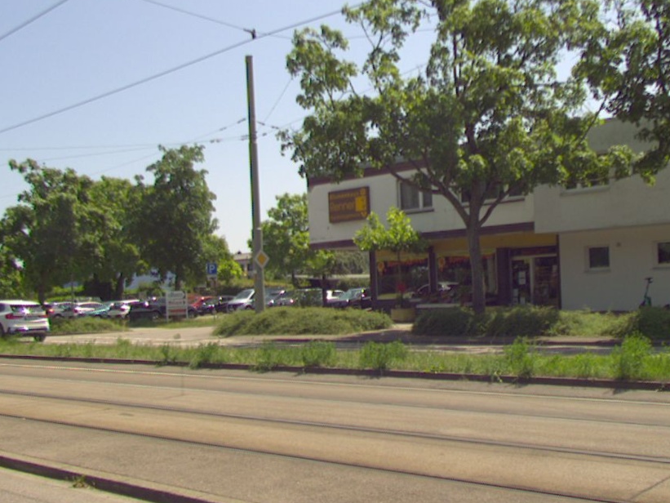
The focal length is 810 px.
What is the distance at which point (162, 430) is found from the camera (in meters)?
9.27

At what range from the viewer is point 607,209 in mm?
28882

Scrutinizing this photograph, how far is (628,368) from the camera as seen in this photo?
1072 centimetres

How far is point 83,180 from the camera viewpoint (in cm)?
4514

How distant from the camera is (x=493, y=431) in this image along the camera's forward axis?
8098 millimetres

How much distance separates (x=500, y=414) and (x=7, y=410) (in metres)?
7.18

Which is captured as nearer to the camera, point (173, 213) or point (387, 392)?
point (387, 392)

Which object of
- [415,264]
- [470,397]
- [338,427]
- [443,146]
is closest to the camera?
[338,427]

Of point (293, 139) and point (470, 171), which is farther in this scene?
point (293, 139)

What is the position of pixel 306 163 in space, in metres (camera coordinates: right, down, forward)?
(-0.81, -2.47, 23.97)

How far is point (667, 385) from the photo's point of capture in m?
10.3

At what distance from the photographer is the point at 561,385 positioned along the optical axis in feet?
37.1

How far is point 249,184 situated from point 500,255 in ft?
35.7

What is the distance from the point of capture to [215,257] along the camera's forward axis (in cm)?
4564

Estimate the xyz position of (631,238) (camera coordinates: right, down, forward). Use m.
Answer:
(11.10, -0.46, 30.29)

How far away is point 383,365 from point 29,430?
5932 millimetres

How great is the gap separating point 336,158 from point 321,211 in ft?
45.0

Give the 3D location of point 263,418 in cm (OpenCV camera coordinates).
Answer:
(-87, 199, 989)

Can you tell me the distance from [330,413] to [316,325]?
60.3 feet

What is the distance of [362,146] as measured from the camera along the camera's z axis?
87.3ft

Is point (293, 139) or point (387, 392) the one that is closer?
point (387, 392)

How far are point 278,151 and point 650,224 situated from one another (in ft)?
42.6

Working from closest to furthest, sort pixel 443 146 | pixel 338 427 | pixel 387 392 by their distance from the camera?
pixel 338 427
pixel 387 392
pixel 443 146
